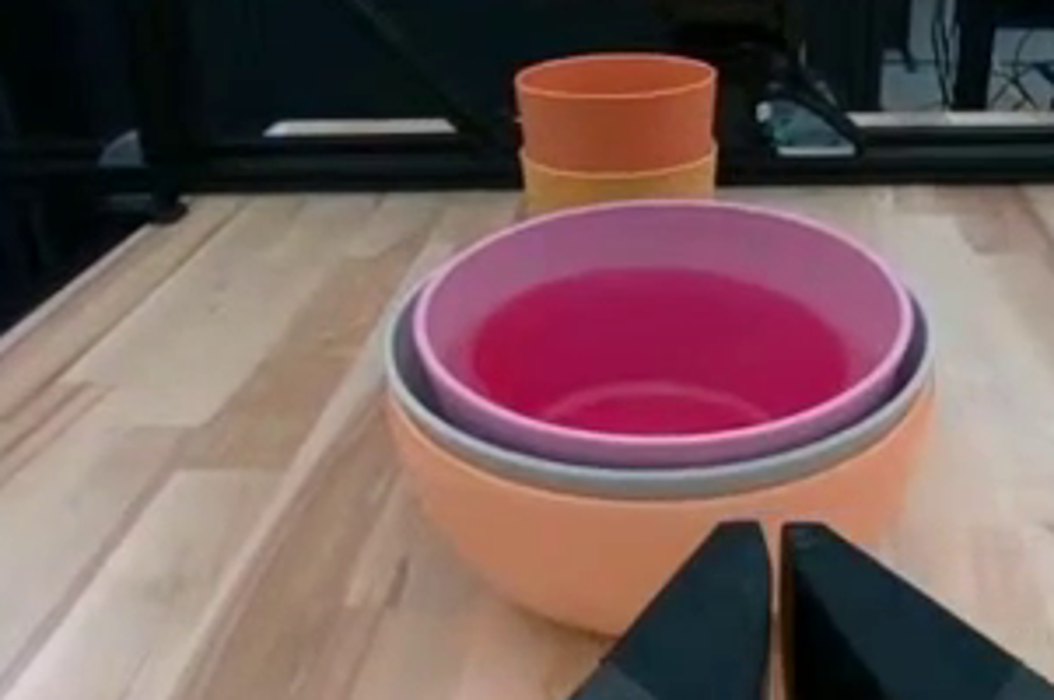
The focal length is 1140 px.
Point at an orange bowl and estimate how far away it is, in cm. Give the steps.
Pixel: (572, 554)
Edge pixels: (427, 519), (900, 510)
Size in pixels = √((900 - 427)² + (519 - 510)²) = 473 px
True size ≈ 13.6 cm
Depth = focal length · true size / size in pixels = 1140 · 13.6 / 473 = 32.8 cm
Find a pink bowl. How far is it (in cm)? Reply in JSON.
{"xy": [649, 337], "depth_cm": 40.9}
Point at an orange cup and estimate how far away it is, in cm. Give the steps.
Pixel: (621, 110)
Edge pixels: (523, 113), (716, 113)
Size in pixels = 716 - 523 = 193 px
True size ≈ 7.5 cm
Depth = focal length · true size / size in pixels = 1140 · 7.5 / 193 = 44.3 cm
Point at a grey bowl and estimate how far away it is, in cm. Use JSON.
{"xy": [579, 481], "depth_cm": 28.7}
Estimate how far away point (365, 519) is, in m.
0.405
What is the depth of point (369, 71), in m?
0.916
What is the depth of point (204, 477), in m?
0.432
